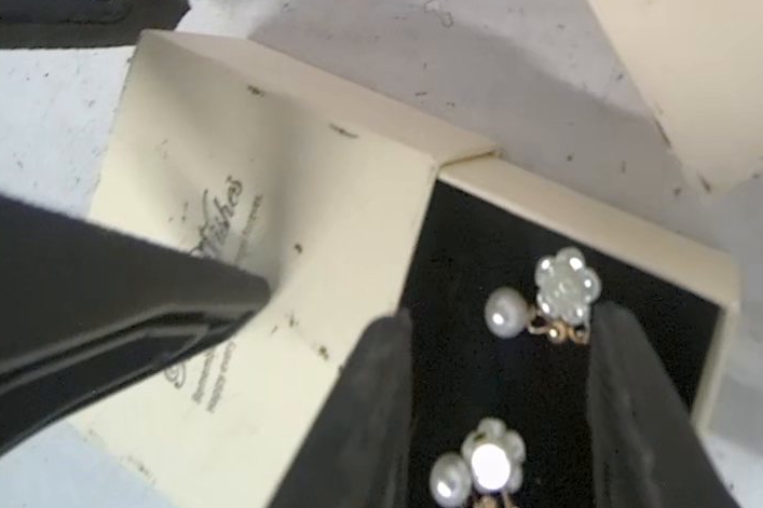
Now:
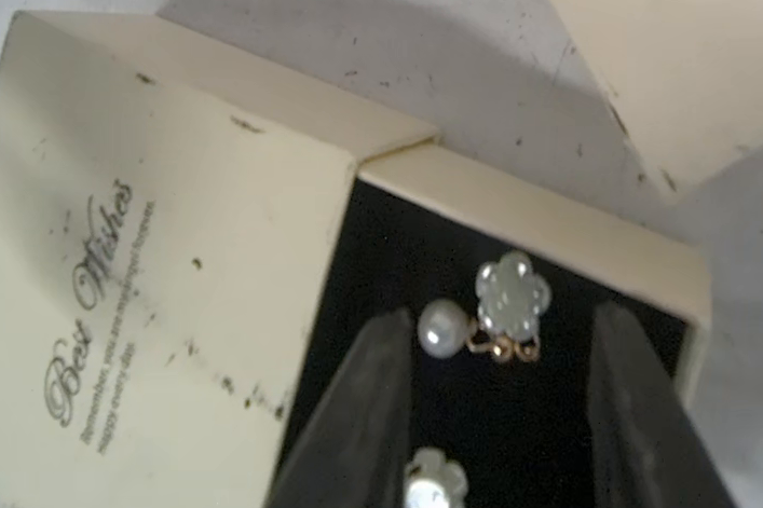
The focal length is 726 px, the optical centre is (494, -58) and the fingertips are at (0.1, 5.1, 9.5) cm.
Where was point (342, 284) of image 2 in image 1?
[423, 269]
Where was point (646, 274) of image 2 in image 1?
[685, 270]
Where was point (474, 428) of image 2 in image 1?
[530, 401]
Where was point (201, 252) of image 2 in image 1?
[302, 239]
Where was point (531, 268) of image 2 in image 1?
[585, 262]
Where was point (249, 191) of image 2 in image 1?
[345, 187]
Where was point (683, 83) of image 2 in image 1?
[717, 104]
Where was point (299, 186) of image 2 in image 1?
[388, 184]
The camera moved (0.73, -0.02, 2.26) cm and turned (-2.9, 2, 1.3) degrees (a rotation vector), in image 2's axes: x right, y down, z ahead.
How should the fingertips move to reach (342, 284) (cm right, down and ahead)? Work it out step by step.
Match in image 1: (423, 269)
Lens distortion: small
Corrected for the turn = (423, 269) rotated by (2.9, -2, -1.3) degrees = (406, 229)
Disparity in x = 406 - 342 = 64 px
Pixels from centre = 406 - 494 = -88 px
Depth = (focal length * move right - pixels from centre * move ahead) / disparity = (726 * 0.73 - (-88) * 2.26) / 64 = (529.98 - (-198.88)) / 64 = 728.86 / 64 = 11.4 cm
Right of the camera ≈ -2.4 cm
Down from the camera ≈ 5.0 cm
Offset = (right, down, depth) - fingertips = (-2.4, 5.0, 11.4) - (0.1, 5.1, 9.5) = (-2.5, -0.1, 1.9) cm
If I closed now, would that point be between the fingertips? no
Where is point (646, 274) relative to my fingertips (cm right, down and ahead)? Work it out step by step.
Match in image 1: (685, 270)
Lens distortion: small
Corrected for the turn = (685, 270) rotated by (2.9, -2, -1.3) degrees = (661, 220)
Disparity in y = 220 - 274 = -54 px
Pixels from centre = 220 - (-58) = 278 px
Depth = (focal length * move down - pixels from centre * move ahead) / disparity = (726 * (-0.02) - 278 * 2.26) / (-54) = (-14.52 - 628.28) / (-54) = -642.8 / (-54) = 11.9 cm
Right of the camera ≈ 2.5 cm
Down from the camera ≈ 5.1 cm
Offset = (right, down, depth) - fingertips = (2.5, 5.1, 11.9) - (0.1, 5.1, 9.5) = (2.4, 0.0, 2.4) cm
If I closed now, would that point be between the fingertips? no
